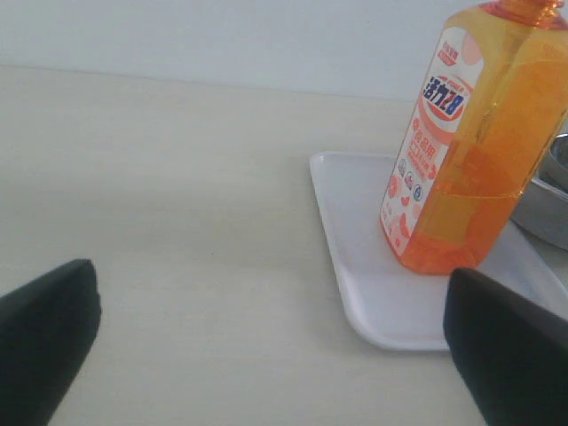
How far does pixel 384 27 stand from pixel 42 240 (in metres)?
0.513

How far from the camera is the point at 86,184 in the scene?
423 mm

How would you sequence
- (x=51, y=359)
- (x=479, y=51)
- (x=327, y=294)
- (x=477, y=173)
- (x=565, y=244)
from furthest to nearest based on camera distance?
1. (x=565, y=244)
2. (x=327, y=294)
3. (x=477, y=173)
4. (x=479, y=51)
5. (x=51, y=359)

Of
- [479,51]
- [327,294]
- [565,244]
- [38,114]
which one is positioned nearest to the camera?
[479,51]

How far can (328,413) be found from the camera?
0.268 metres

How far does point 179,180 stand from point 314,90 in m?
0.314

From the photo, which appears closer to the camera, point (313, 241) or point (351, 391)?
point (351, 391)

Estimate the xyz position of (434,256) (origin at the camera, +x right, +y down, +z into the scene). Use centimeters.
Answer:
(12.4, 5.2, 35.8)

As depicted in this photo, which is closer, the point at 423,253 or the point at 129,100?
the point at 423,253

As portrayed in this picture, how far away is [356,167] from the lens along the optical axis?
0.505 meters

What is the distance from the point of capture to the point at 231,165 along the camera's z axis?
1.580 ft

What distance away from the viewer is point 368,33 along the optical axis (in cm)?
63.0

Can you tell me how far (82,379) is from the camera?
26.8 cm

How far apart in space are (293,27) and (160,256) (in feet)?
1.330

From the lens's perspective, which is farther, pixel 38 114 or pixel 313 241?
pixel 38 114

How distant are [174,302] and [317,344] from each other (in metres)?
0.108

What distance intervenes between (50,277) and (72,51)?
0.617 m

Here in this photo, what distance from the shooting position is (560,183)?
416 millimetres

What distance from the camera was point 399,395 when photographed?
0.283 meters

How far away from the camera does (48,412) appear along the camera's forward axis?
3.84 inches

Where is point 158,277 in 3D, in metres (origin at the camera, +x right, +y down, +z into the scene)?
(-0.096, 0.065, 0.339)

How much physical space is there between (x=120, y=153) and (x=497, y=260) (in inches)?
15.43

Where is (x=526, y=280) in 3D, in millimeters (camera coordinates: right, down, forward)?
(210, 76, 379)
